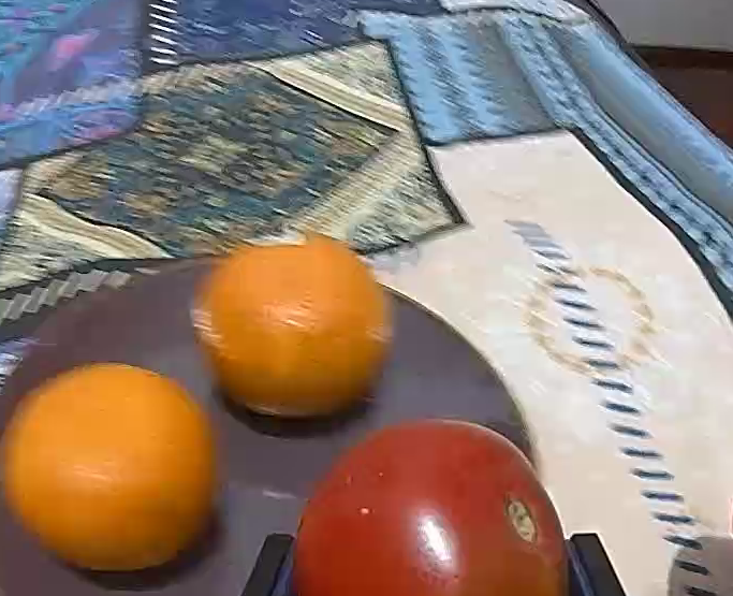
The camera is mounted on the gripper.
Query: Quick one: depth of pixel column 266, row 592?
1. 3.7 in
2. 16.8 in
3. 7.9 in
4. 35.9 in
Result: 1
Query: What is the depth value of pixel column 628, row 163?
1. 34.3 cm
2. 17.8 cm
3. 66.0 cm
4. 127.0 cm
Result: 1
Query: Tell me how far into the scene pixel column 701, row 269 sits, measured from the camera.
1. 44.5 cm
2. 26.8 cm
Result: 2
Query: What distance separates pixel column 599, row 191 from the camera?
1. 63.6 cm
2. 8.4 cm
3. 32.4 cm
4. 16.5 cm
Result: 3
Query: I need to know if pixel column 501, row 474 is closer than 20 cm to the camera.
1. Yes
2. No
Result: 1
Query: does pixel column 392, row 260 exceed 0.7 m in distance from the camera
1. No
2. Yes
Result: 1
